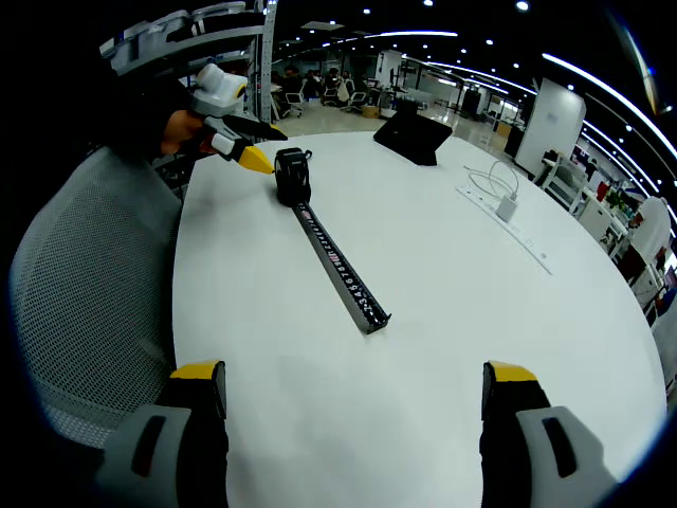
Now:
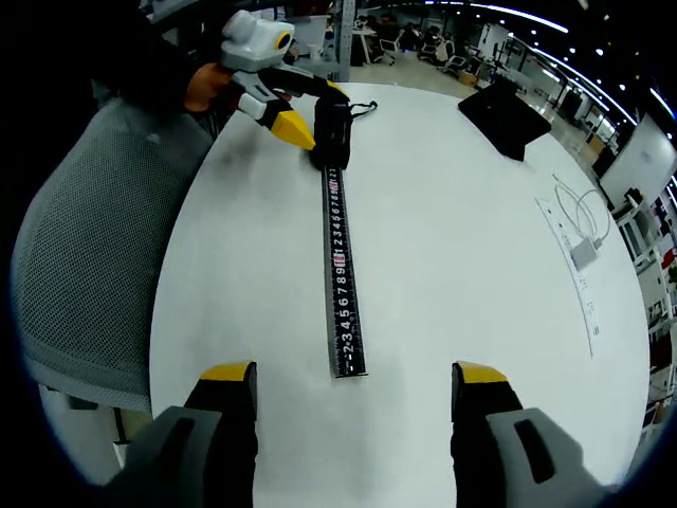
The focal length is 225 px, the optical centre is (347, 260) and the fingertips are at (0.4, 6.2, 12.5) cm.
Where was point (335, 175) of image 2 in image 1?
[304, 207]
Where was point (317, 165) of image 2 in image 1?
[286, 203]
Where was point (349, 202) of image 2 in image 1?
[321, 223]
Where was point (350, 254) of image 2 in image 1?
[340, 252]
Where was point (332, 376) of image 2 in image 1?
[362, 336]
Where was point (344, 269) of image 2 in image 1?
[340, 261]
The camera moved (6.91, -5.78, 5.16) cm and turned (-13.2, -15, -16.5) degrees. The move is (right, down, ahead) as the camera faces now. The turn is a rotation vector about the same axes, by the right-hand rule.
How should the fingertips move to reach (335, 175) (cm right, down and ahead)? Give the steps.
Same point in image 1: (304, 207)
Lens distortion: small
Corrected for the turn = (304, 207) rotated by (13.2, 15, 16.5) degrees = (388, 147)
Shift in x = 388 - 335 = 53 px
Pixels from centre = 388 - 347 = 41 px
Depth = (focal length * move right - pixels from centre * move ahead) / shift = (225 * 6.91 - 41 * 5.16) / 53 = (1554.75 - 211.56) / 53 = 1343.19 / 53 = 25.3 cm
Right of the camera: about -1.4 cm
Down from the camera: about -10.1 cm
Offset = (right, down, depth) - fingertips = (-1.4, -10.1, 25.3) - (0.4, 6.2, 12.5) = (-1.8, -16.3, 12.8) cm
Between the fingers? no
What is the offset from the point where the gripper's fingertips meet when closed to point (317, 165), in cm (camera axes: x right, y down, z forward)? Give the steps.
Same point in image 1: (286, 203)
Lens distortion: small
Corrected for the turn = (286, 203) rotated by (13.2, 15, 16.5) degrees = (371, 138)
Shift in x = 371 - 317 = 54 px
Pixels from centre = 371 - 347 = 24 px
Depth = (focal length * move right - pixels from centre * move ahead) / shift = (225 * 6.91 - 24 * 5.16) / 54 = (1554.75 - 123.84) / 54 = 1430.91 / 54 = 26.5 cm
Right of the camera: about -3.8 cm
Down from the camera: about -12.0 cm
Offset = (right, down, depth) - fingertips = (-3.8, -12.0, 26.5) - (0.4, 6.2, 12.5) = (-4.2, -18.2, 14.0) cm
Between the fingers? no
